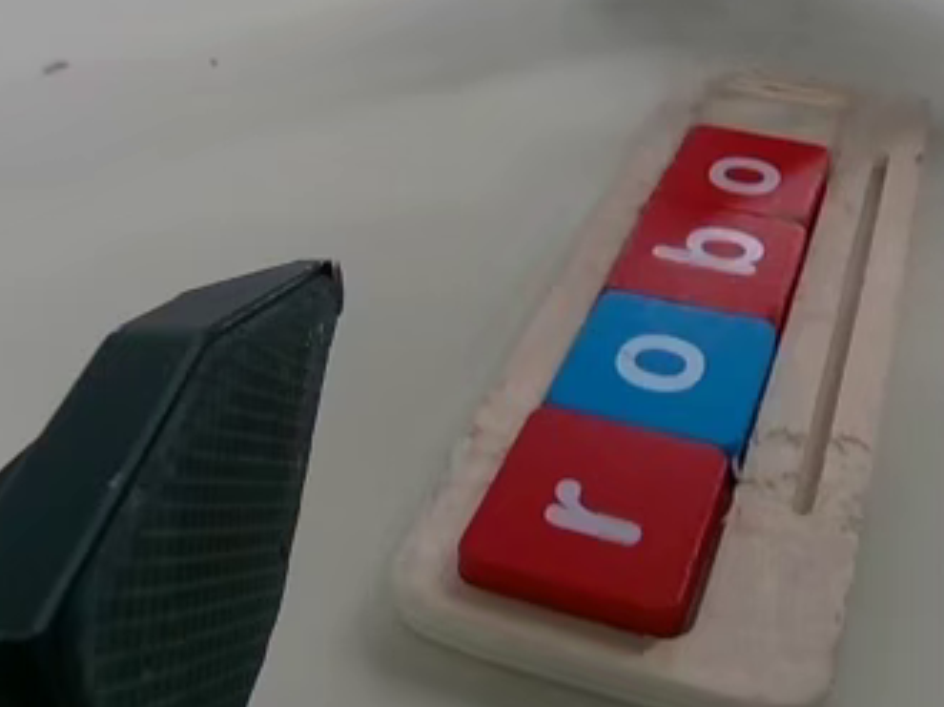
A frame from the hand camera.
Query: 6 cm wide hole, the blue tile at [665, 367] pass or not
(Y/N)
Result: Y
